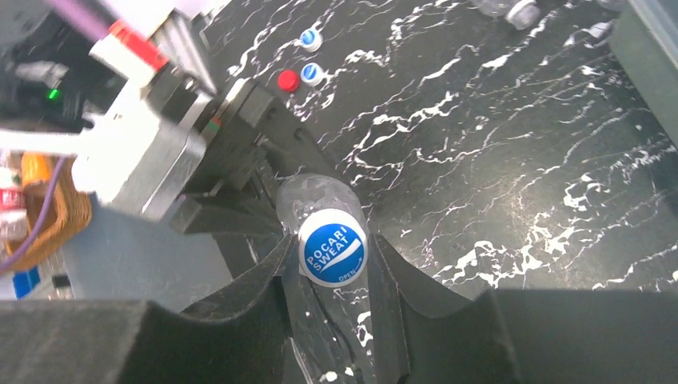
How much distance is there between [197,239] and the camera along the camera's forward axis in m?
0.595

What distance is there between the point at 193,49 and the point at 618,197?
69.4 centimetres

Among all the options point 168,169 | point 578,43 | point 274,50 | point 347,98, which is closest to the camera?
point 168,169

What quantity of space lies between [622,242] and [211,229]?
1.372 feet

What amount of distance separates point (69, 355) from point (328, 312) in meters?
0.492

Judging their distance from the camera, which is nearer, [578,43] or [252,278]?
[252,278]

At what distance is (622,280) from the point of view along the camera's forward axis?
1.210 feet

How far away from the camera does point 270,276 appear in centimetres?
9.4

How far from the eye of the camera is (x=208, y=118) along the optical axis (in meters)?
0.189

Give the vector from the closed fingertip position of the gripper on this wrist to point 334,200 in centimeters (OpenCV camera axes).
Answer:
(-0.1, -1.6, 3.9)

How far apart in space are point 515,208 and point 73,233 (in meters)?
0.816

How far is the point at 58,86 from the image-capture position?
0.595ft

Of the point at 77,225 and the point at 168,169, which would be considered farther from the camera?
the point at 77,225

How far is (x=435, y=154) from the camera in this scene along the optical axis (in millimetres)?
455

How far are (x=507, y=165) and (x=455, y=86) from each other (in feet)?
0.403

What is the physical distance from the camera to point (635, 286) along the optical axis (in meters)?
0.364

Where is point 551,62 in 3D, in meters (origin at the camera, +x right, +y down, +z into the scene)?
(0.254, -0.160, 0.411)

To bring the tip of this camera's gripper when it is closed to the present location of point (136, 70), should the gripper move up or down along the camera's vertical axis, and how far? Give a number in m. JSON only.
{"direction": "up", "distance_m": 0.065}

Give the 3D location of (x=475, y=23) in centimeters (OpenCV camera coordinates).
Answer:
(17.7, -22.4, 44.8)

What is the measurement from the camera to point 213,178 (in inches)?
8.56

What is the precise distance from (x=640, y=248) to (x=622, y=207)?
0.149ft

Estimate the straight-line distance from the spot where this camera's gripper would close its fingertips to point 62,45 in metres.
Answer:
0.157

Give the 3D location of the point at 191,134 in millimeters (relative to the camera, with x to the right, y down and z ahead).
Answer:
(-62, -26, 144)

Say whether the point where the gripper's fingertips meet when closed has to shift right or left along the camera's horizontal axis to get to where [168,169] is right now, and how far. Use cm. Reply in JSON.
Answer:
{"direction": "left", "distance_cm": 6.7}

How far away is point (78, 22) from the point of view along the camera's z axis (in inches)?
6.12

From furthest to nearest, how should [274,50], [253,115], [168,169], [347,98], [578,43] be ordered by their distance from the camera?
[274,50], [347,98], [578,43], [253,115], [168,169]
